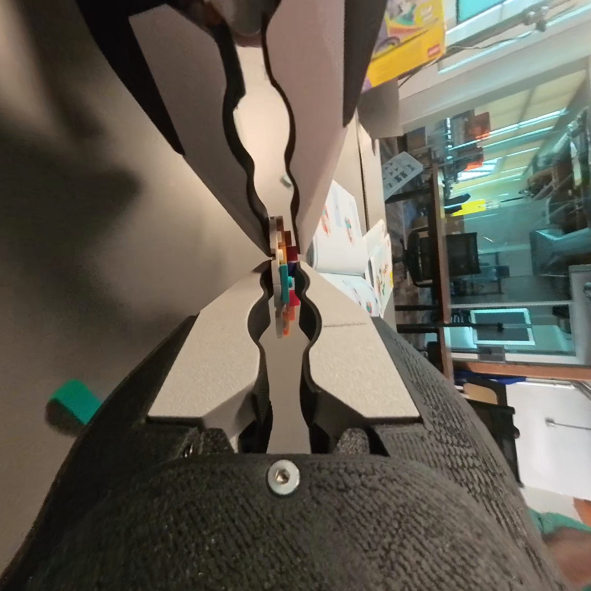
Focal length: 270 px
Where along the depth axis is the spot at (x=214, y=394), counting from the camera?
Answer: Close to 2.7 in.
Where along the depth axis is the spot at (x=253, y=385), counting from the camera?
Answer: Close to 2.8 in.
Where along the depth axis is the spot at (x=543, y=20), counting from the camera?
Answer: Close to 22.0 in.
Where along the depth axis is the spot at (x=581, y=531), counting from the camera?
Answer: Close to 18.6 in.
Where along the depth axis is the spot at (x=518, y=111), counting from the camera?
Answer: Close to 197.4 in.
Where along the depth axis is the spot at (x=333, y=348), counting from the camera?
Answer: Close to 3.3 in.
